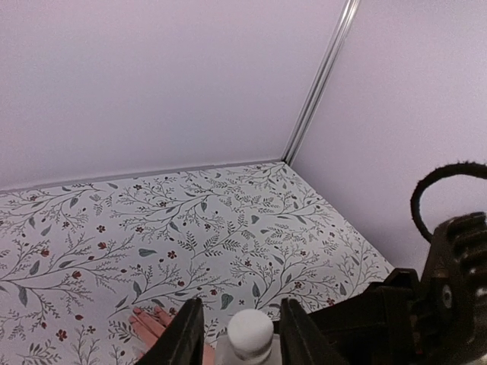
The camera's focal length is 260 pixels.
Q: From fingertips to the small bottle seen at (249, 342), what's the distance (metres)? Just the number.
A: 0.020
